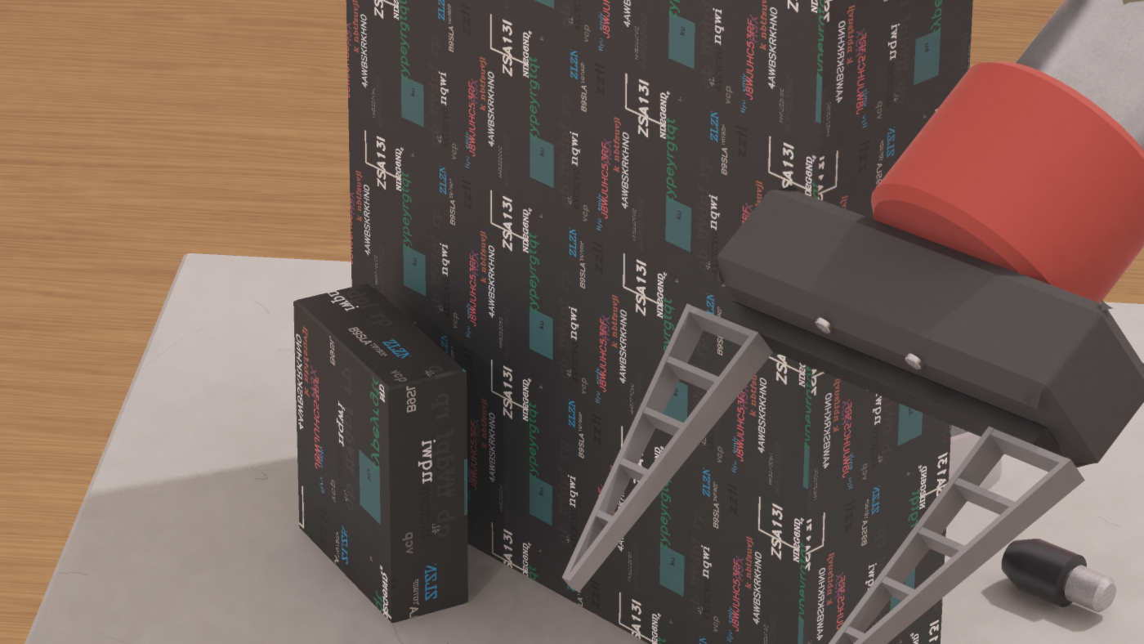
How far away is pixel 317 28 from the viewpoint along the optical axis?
368.3cm

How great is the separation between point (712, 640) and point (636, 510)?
0.523 feet

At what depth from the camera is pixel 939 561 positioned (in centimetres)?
135.0

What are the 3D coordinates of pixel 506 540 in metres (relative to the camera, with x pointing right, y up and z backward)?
(-0.021, -0.068, -1.409)

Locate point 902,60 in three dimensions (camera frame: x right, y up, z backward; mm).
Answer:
(92, 73, -1255)

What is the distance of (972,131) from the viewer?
1.174m

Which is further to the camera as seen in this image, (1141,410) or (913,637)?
(1141,410)

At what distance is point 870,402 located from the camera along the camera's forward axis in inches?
51.15

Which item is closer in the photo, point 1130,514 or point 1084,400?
point 1084,400

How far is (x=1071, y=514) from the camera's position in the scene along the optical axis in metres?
1.445

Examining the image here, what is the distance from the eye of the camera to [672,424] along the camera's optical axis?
120.4cm

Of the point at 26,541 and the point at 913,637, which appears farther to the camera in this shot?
the point at 26,541

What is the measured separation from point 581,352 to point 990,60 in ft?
7.605

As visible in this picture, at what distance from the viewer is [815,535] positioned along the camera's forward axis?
1303 millimetres

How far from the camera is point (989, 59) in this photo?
3.635 m

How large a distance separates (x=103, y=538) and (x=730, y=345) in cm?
24.2

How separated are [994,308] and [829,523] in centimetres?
16.8

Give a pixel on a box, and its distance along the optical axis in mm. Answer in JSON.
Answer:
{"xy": [382, 451], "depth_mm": 1358}
